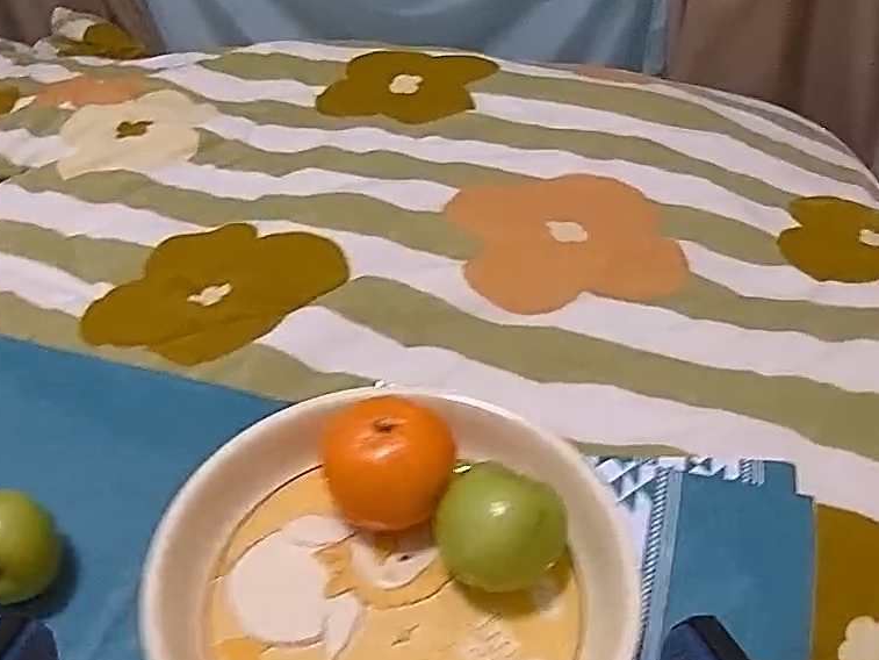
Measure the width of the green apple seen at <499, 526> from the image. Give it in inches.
2.1 inches
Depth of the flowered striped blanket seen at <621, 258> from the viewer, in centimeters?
74.4 centimeters
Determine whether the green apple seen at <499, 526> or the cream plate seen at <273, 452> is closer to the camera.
The green apple
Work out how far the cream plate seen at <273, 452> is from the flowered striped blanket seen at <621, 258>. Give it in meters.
0.563 meters
